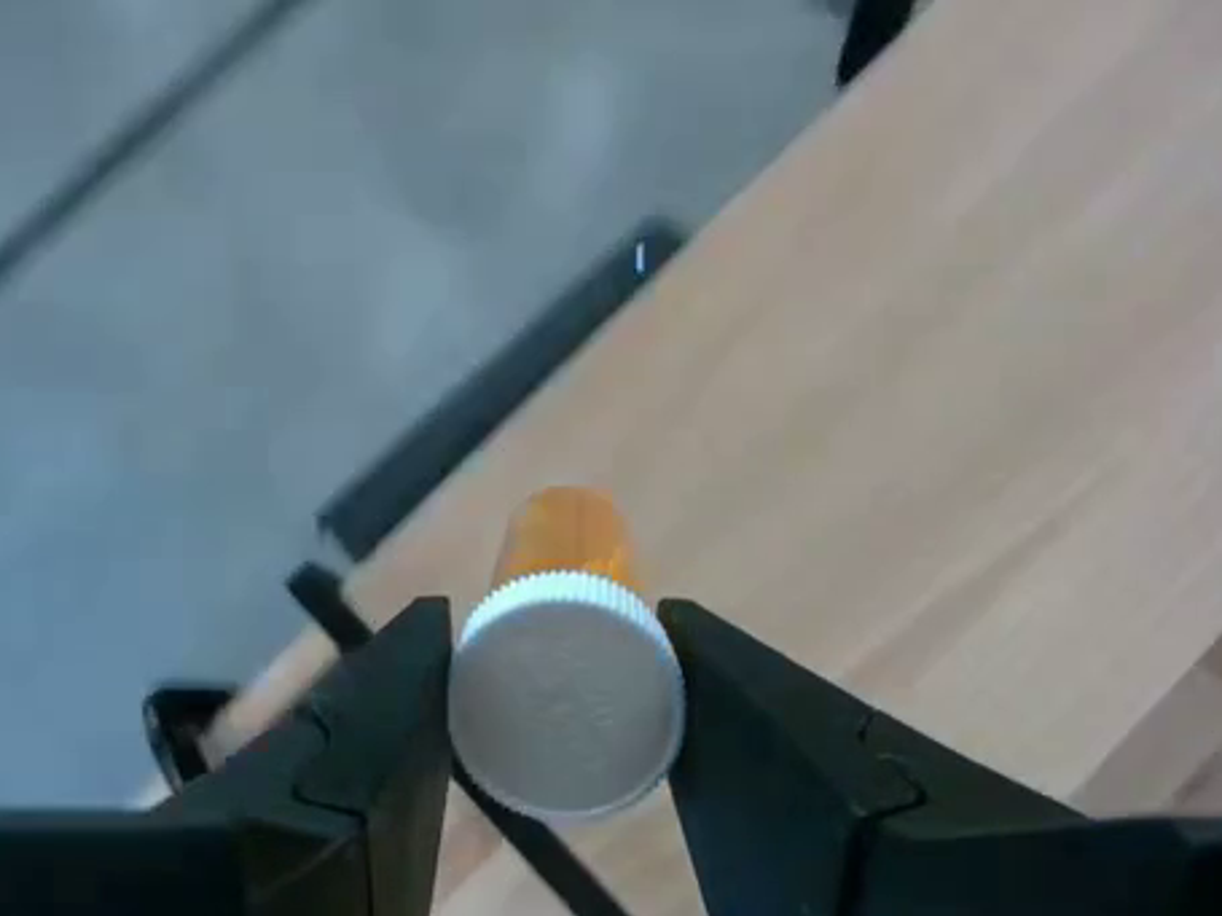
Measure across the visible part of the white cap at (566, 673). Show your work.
Physical span ≈ 2.7 cm
Opposite edges: (566, 573), (566, 820)
Apparent span = 820 - 573 = 247 px
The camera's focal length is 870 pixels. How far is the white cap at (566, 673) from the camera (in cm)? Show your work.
Depth = focal length * physical span / apparent span = 870 * 2.7 / 247 = 9.5 cm
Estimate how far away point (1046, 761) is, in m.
0.241
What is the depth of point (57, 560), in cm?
141.7
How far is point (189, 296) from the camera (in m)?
1.504
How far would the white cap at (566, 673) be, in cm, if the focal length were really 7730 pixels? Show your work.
Depth = focal length * physical span / apparent span = 7730 * 2.7 / 247 = 84.5 cm
